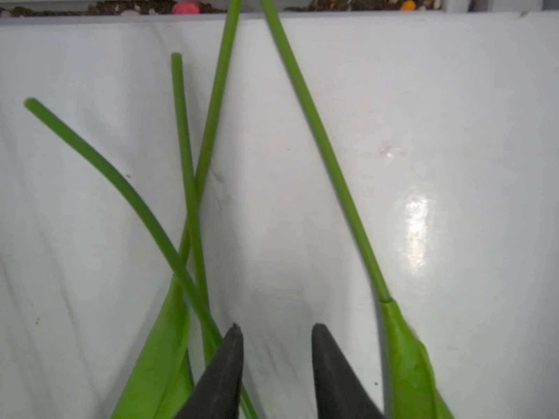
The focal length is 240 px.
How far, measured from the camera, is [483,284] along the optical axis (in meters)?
0.098

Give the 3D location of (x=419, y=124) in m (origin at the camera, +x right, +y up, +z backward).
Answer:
(0.058, 0.033, -0.097)

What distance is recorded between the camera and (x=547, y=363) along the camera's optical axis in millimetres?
98

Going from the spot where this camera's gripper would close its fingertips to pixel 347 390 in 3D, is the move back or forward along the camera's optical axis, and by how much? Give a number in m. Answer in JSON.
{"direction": "back", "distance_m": 0.032}

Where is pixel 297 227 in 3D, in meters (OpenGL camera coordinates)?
(0.008, -0.007, -0.106)

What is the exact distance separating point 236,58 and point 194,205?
0.214 feet

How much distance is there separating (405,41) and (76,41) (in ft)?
0.512

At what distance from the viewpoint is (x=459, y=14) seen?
9.2 centimetres

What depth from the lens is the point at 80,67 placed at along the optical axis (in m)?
0.116

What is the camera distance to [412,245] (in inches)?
3.96

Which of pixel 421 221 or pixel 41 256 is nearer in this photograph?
pixel 421 221

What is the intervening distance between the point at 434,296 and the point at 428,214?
3.2 centimetres

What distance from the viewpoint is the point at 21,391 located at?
5.26 inches

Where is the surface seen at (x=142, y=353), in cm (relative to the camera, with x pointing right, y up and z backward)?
(-6.3, -6.2, -10.8)

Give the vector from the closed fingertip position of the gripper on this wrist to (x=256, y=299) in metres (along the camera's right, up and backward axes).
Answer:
(-0.010, 0.009, -0.015)

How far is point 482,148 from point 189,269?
136 mm

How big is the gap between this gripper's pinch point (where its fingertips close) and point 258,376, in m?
0.033

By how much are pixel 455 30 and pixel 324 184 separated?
76 mm

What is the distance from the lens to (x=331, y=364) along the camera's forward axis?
7.3 cm

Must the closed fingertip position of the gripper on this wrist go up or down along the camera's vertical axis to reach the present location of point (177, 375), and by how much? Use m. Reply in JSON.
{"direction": "down", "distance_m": 0.023}

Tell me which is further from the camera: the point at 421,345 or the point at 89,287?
the point at 89,287

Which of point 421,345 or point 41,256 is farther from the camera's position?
point 41,256

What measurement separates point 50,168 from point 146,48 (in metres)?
0.078

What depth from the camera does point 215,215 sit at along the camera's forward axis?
0.364 feet

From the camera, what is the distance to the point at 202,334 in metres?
0.110
